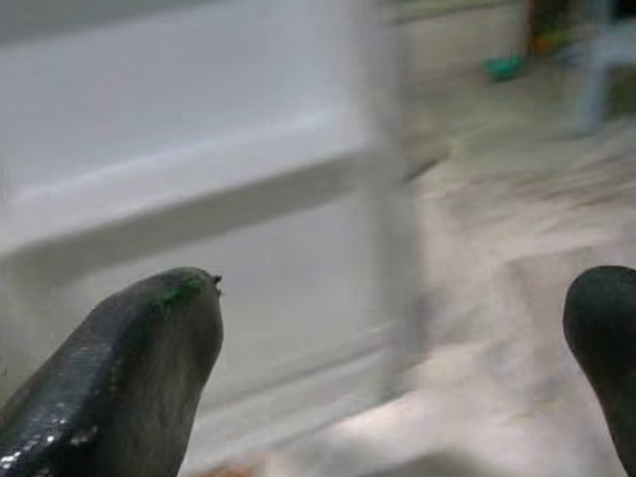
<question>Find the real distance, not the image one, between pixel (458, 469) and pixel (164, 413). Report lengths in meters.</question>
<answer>Approximately 0.931 m.</answer>
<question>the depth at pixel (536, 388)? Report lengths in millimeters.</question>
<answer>That's 996 mm.</answer>
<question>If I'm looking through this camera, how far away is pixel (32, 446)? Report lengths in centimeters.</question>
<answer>It's 5.8 cm away.</answer>
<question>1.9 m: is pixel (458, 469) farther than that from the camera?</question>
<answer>Nope.</answer>
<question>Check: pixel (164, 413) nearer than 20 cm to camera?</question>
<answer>Yep.</answer>
